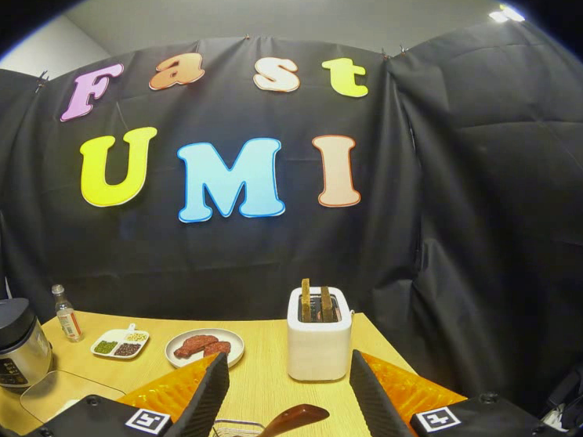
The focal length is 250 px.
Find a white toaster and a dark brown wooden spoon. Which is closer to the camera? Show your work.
White toaster: pixel (318, 344), depth ≈ 43.6 cm
Dark brown wooden spoon: pixel (267, 433), depth ≈ 19.8 cm
Comparison: 19.8 < 43.6
Answer: dark brown wooden spoon
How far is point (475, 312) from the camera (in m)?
0.643
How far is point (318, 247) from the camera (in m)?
0.952
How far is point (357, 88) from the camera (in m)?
0.924
